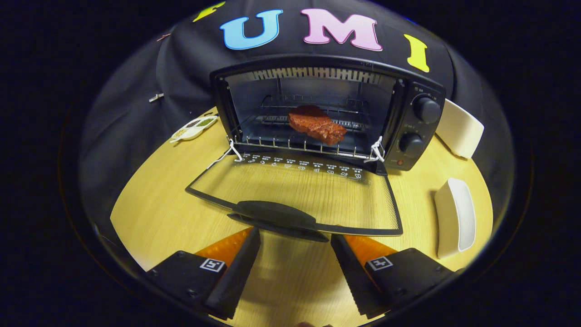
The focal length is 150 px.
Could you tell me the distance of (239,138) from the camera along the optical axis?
249mm

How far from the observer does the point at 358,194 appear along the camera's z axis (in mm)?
184

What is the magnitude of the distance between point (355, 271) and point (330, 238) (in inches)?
2.94

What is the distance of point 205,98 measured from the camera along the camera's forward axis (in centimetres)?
59.8

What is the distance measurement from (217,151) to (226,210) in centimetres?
17.2

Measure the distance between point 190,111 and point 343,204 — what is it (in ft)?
2.968

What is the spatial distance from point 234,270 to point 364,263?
0.083 meters

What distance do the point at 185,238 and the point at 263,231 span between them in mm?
125

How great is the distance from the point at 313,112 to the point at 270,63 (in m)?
0.100

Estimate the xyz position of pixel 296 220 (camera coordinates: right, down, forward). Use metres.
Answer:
(0.001, 0.057, 0.138)

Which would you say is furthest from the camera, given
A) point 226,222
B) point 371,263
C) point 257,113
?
point 257,113

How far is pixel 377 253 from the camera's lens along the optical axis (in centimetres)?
8.0

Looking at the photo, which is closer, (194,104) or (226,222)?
(226,222)

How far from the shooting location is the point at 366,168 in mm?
207

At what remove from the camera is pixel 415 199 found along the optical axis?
168 millimetres

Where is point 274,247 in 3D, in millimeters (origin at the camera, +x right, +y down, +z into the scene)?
(-22, 99, 144)

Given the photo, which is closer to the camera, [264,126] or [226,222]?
[226,222]

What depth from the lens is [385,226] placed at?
0.464 ft

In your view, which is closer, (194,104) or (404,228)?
(404,228)

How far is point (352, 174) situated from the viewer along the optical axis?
0.208 m

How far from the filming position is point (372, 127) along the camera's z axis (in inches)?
8.69

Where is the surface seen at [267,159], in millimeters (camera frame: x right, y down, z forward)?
(-47, -20, 253)

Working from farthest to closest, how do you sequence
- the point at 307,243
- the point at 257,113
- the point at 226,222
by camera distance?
the point at 257,113
the point at 226,222
the point at 307,243
